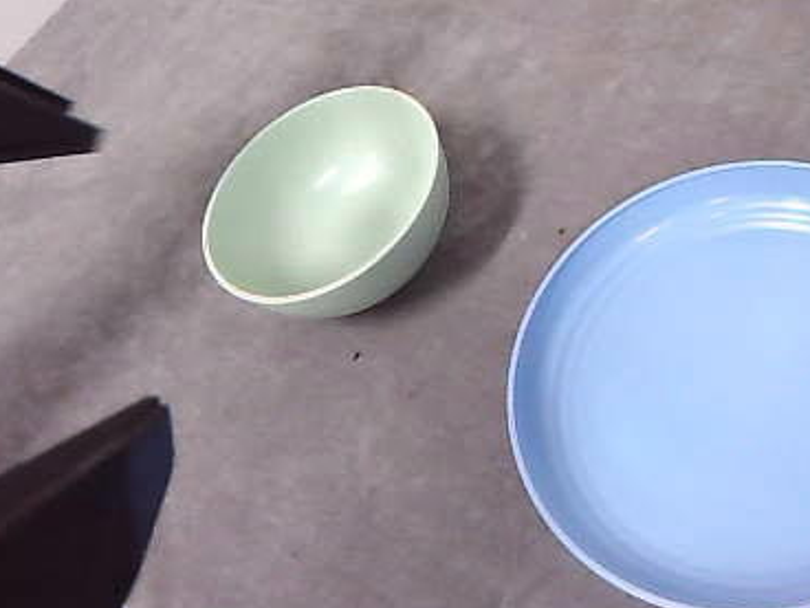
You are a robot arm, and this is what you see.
(1) Looking at this frame, should the TCP go left to align with the plate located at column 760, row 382?
(a) No (b) Yes
Solution: a
(2) how far in front of the tool tip is the plate, along the approach
(a) 25.4 cm (b) 16.1 cm
Solution: a
